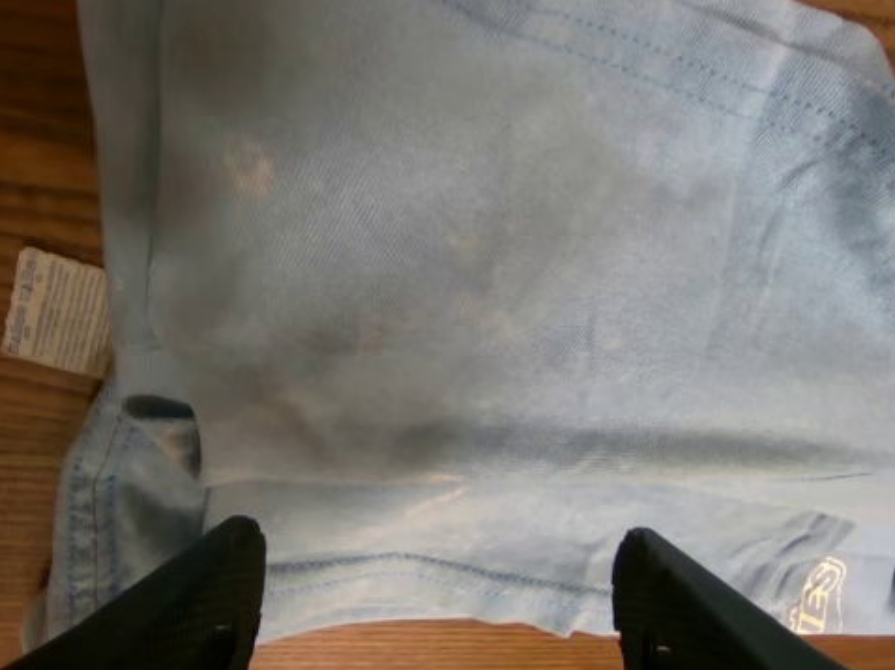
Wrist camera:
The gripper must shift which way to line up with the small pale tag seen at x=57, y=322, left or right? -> My answer: left.
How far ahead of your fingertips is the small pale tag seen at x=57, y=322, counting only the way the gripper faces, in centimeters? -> 5.0 cm forward.
